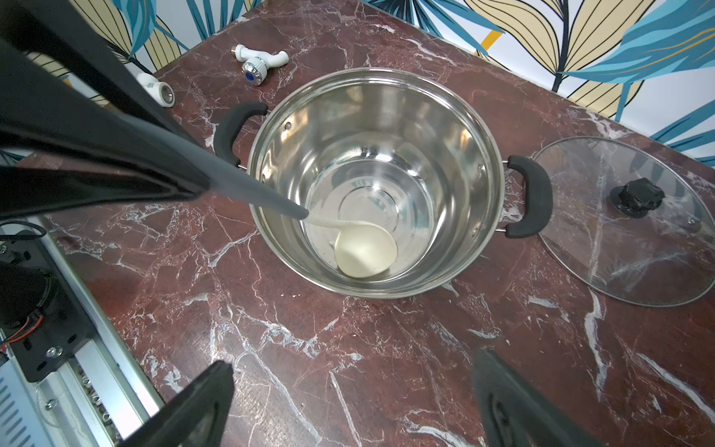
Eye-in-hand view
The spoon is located 21.2 centimeters from the end effector's fingertips.
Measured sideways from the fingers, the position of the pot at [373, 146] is 3.0 centimeters right.
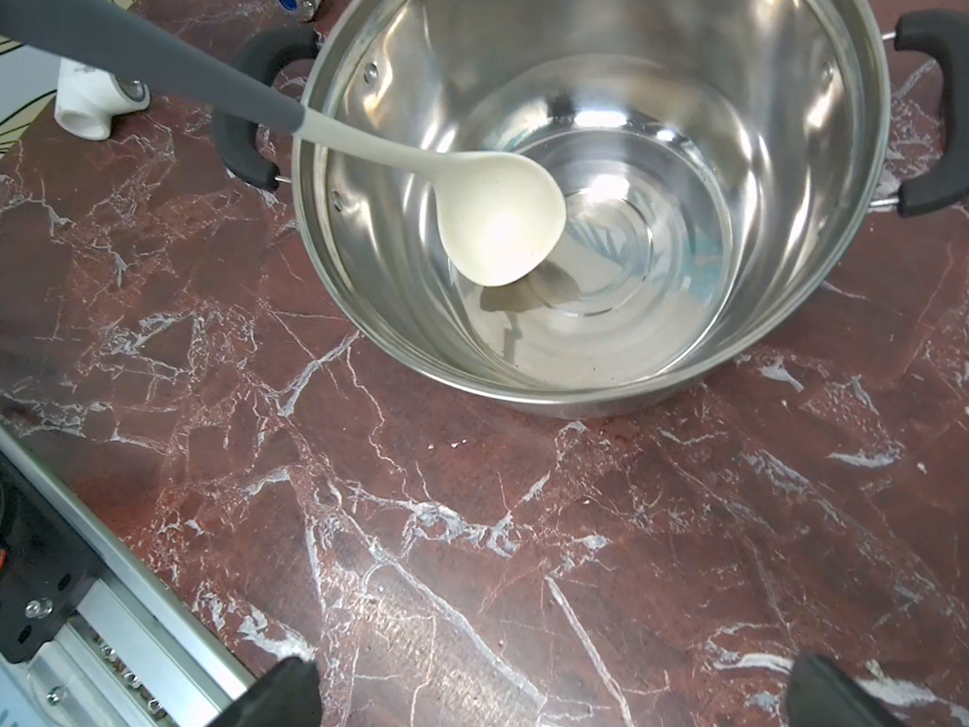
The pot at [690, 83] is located 30.8 centimeters from the end effector's fingertips.
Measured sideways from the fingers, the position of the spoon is 3.1 centimeters left.
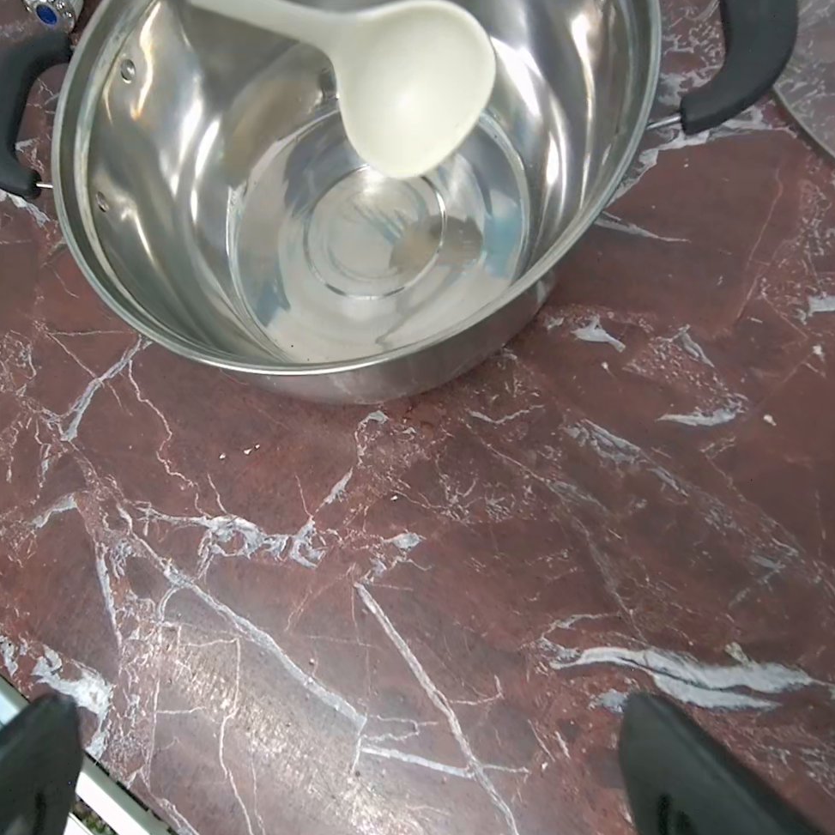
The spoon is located 27.1 centimeters from the end effector's fingertips.
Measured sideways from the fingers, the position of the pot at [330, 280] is 1.0 centimeters left.
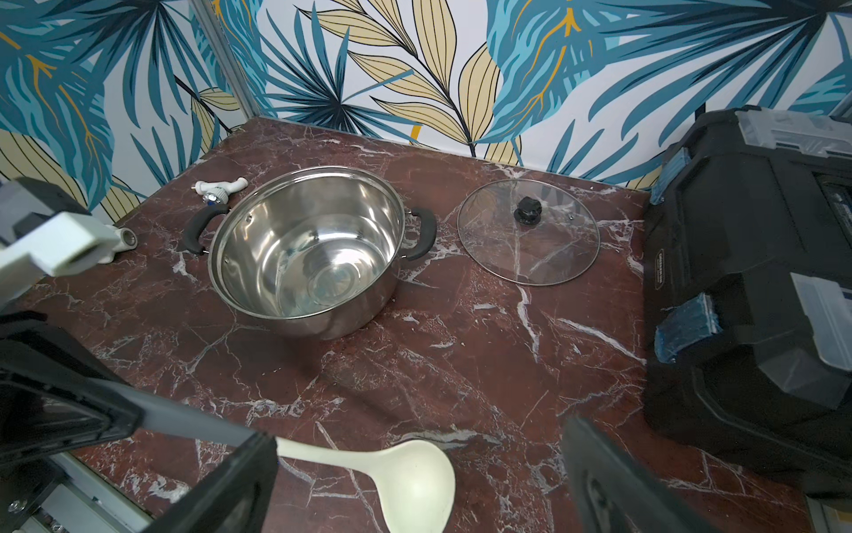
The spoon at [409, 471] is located 21.1 centimeters from the end effector's fingertips.
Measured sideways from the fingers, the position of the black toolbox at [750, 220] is 32.5 centimeters right.
